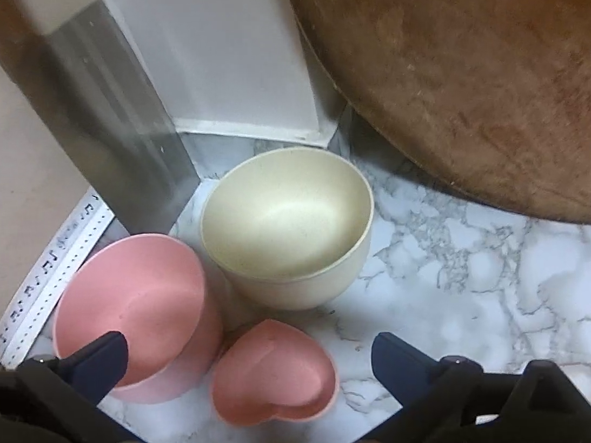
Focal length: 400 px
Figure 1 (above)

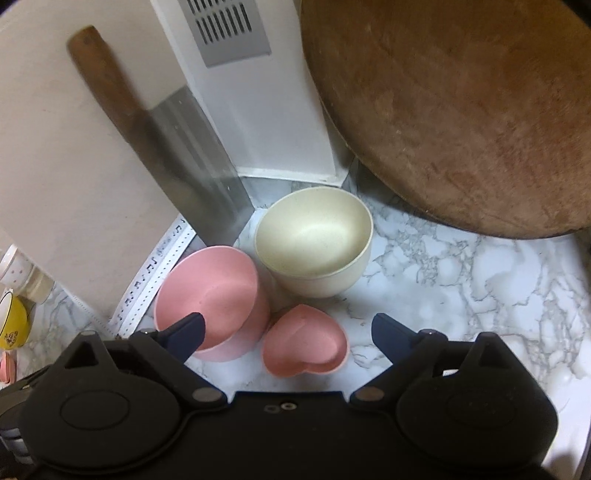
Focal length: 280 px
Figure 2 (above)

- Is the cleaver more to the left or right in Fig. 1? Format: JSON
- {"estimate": "left"}
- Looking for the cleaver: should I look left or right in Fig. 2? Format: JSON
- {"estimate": "left"}
